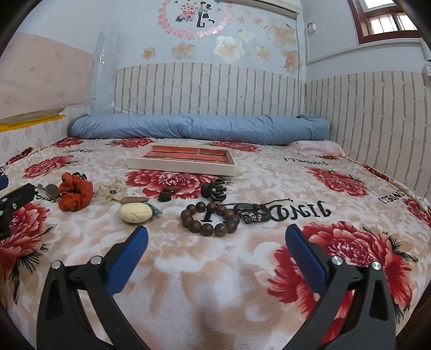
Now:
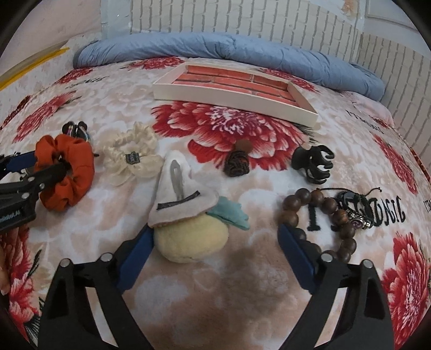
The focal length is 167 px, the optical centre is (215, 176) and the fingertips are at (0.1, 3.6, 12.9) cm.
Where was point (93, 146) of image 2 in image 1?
[92, 185]
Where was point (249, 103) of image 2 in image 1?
[184, 167]
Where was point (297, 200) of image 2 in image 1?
[193, 206]
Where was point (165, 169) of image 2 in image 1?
[127, 196]
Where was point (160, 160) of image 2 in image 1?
[127, 194]
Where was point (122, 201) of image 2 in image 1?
[105, 209]
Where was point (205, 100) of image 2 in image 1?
[159, 168]
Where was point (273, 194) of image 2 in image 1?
[183, 208]
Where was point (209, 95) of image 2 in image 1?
[162, 165]
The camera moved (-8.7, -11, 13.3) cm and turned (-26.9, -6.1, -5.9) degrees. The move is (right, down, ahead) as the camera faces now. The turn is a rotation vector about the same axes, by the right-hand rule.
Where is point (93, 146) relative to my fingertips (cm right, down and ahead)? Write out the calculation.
Same point in image 1: (92, 185)
Lens distortion: too large to triangulate
Depth: about 18.9 cm
Right of the camera: about -17.7 cm
Down from the camera: about -4.4 cm
From the fingertips = (right, down, depth) - fingertips = (-17.7, -4.4, 18.9) - (0.1, 3.6, 12.9) = (-17.8, -8.0, 6.0) cm
Would the fingertips close on that exact spot? no
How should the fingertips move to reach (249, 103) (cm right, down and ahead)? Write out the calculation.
Same point in image 1: (184, 167)
Lens distortion: too large to triangulate
Depth: about 27.6 cm
Right of the camera: about 6.1 cm
Down from the camera: about -13.3 cm
From the fingertips = (right, down, depth) - fingertips = (6.1, -13.3, 27.6) - (0.1, 3.6, 12.9) = (6.0, -16.9, 14.7) cm
Would the fingertips close on that exact spot? no
